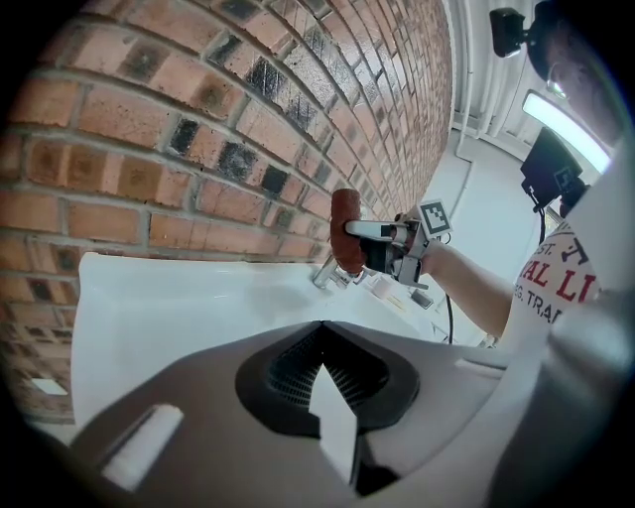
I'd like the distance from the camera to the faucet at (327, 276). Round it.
0.44 meters.

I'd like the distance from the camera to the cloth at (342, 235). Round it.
0.26 meters.

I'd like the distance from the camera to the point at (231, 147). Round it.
0.16 meters.

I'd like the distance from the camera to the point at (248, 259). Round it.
0.29 meters.

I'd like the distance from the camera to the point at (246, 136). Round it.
0.17 meters.

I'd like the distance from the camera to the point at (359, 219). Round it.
0.27 meters.

